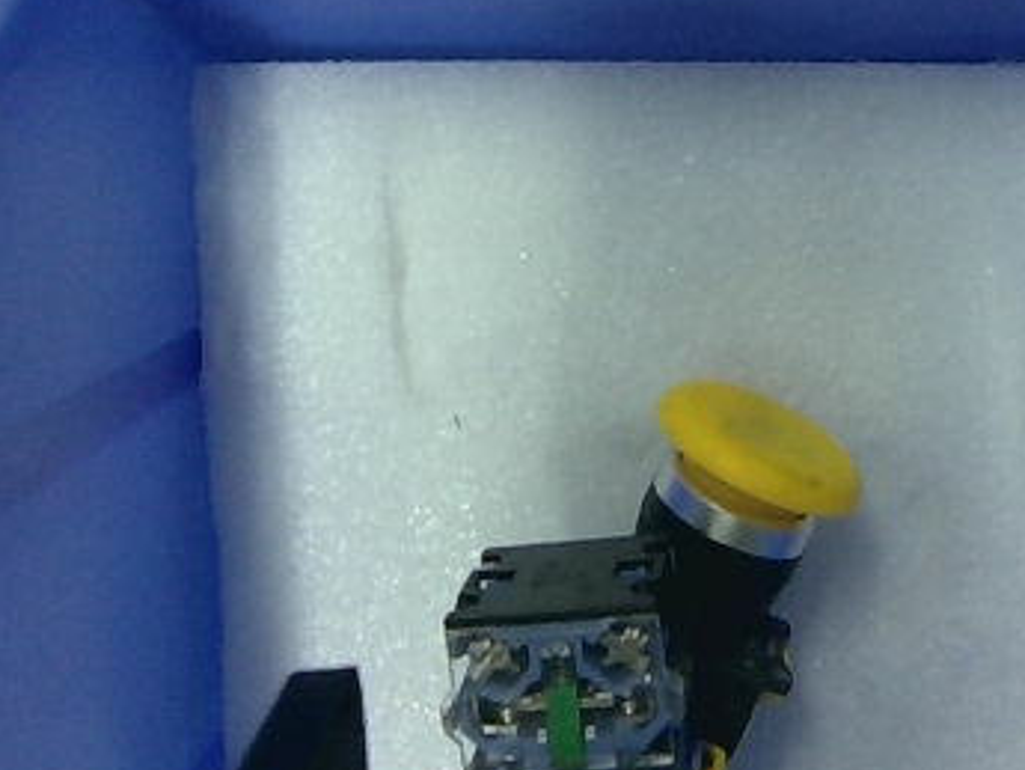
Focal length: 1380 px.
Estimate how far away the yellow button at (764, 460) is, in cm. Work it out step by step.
Actual span ≈ 3.5 cm
Edge pixels: (662, 414), (854, 501)
Span in the image = √((854 - 662)² + (501 - 414)²) = 211 px
Depth = focal length × actual span / span in the image = 1380 × 3.5 / 211 = 22.9 cm
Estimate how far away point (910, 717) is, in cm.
26.2
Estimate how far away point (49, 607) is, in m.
0.214
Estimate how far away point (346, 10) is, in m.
0.242
